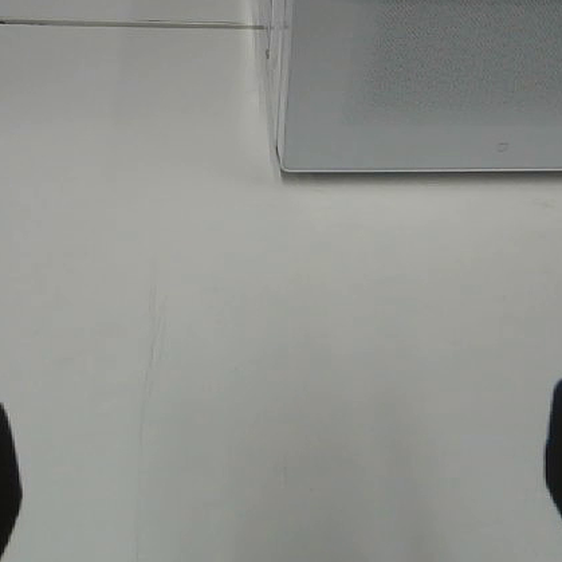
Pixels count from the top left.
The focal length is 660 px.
tool tip to the microwave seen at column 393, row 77 (centimeters):
40.4
